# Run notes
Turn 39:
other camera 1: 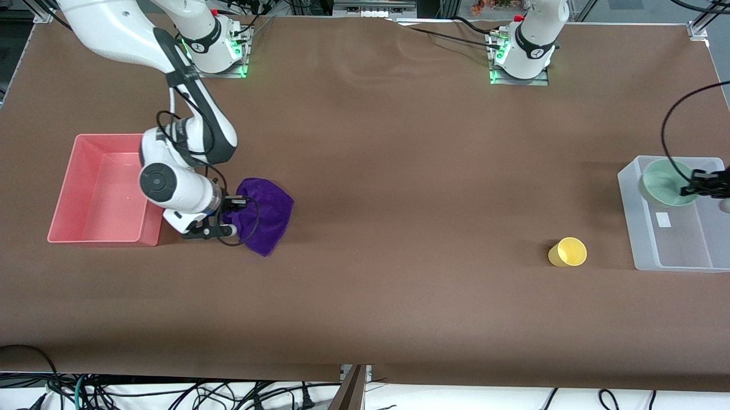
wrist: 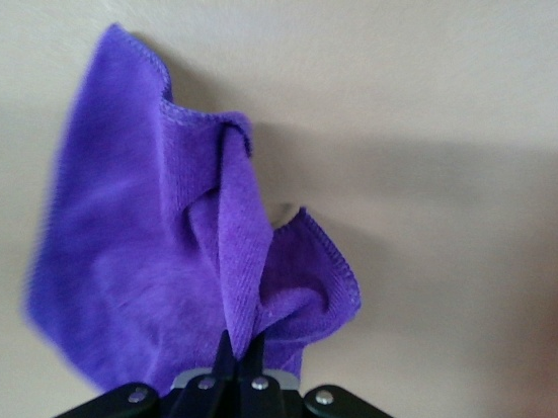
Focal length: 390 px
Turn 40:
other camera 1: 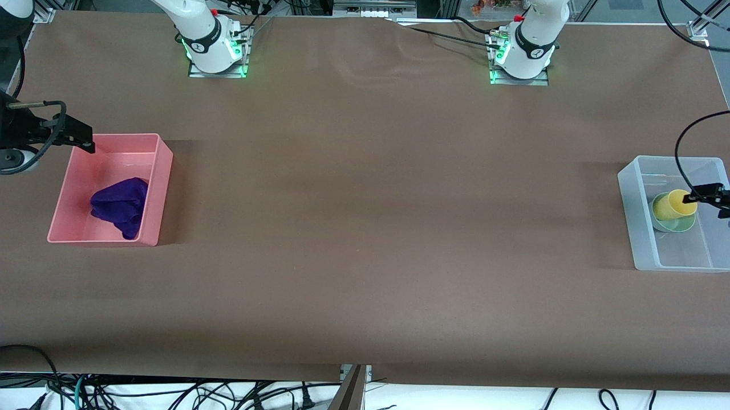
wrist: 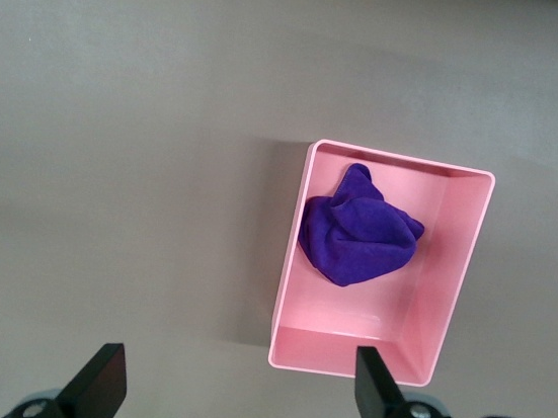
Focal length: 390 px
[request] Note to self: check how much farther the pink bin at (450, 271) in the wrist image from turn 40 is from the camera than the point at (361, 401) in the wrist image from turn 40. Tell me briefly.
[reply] Something like 42.9 cm.
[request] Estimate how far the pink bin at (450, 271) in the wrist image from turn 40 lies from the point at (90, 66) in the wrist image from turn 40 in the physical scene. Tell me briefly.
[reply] Somewhere around 58.5 cm.
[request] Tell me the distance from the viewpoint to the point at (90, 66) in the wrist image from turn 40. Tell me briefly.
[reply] 53.5 cm or so.
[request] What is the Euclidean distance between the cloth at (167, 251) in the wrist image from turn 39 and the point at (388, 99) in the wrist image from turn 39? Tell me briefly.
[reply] Around 14.0 cm.
